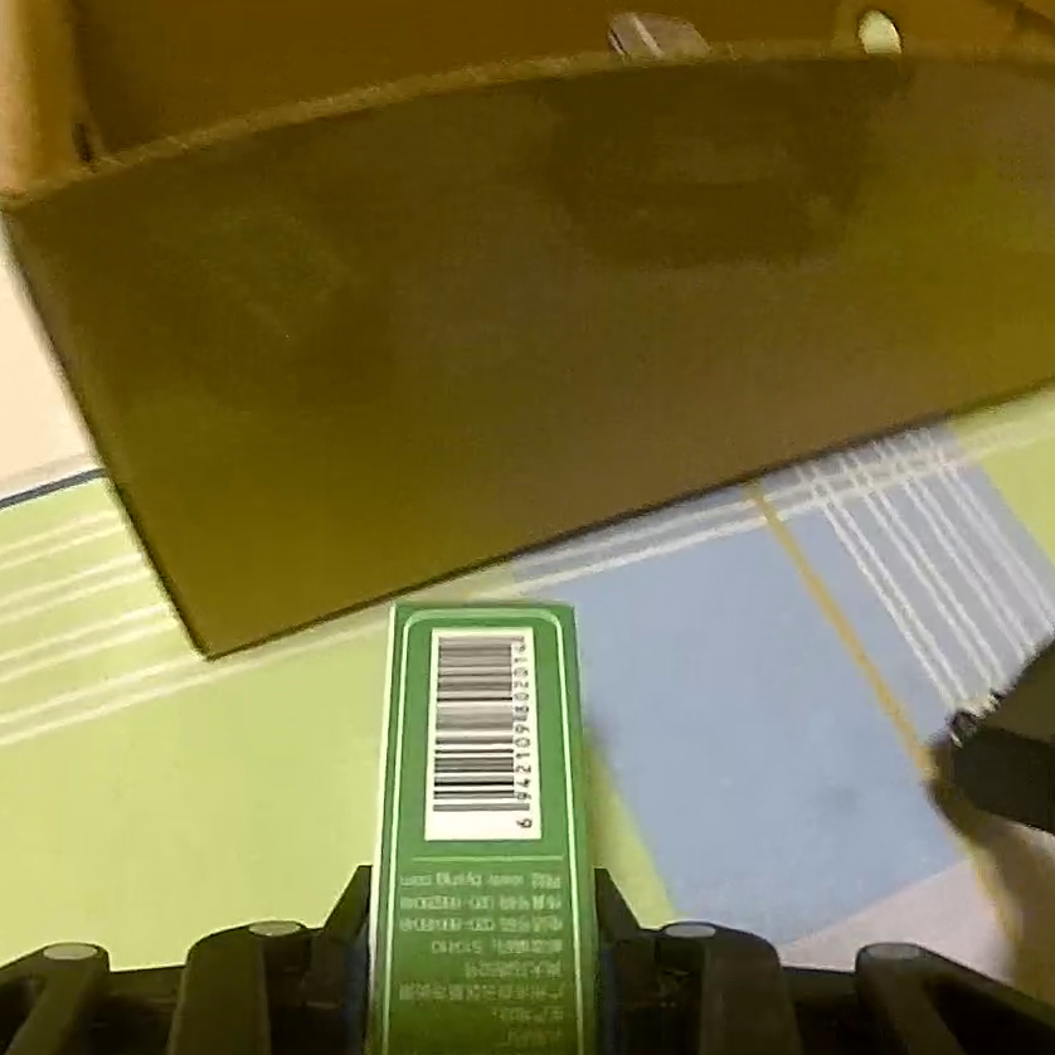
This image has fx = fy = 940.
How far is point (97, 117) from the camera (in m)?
0.26
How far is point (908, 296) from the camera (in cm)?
18.7
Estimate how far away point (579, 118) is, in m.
0.12
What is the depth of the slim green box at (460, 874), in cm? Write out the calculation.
Physical size ≈ 2.9 cm
Opposite edges: (375, 874), (591, 874)
Size in pixels = 591 - 375 = 216 px
Depth = focal length × physical size / size in pixels = 940 × 2.9 / 216 = 12.6 cm
